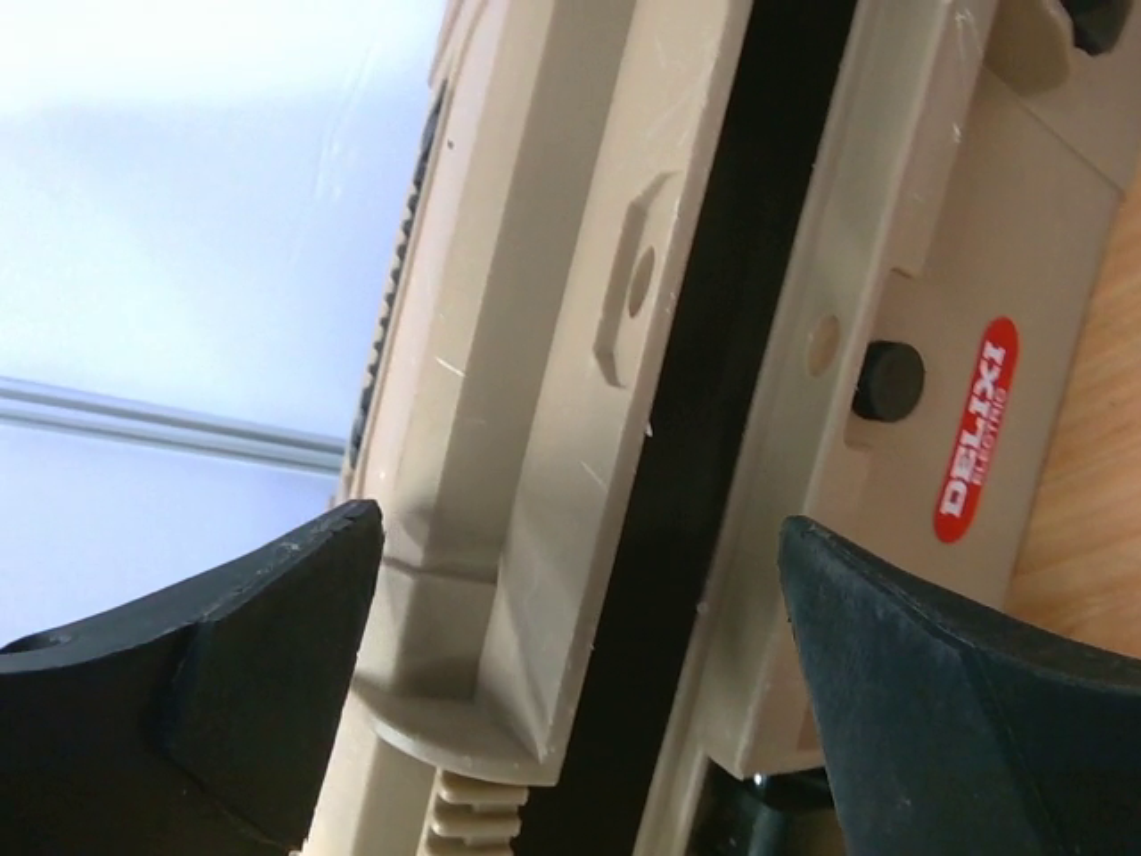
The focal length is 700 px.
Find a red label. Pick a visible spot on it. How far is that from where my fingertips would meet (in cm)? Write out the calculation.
Where the fingertips would meet: at (577, 521), depth: about 14.9 cm
Red label: at (988, 396), depth: about 23.8 cm
Ahead = object depth - fingertip depth = 23.8 - 14.9 = 8.9 cm
Right of the fingertips: about 14.1 cm
Down from the fingertips: about -3.1 cm
Total distance = sqrt(ahead^2 + right^2 + down^2) = sqrt(8.9^2 + 14.1^2 + (-3.1)^2) = 17.0 cm
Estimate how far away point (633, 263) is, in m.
0.140
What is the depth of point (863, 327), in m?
0.154
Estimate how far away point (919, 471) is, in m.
0.220
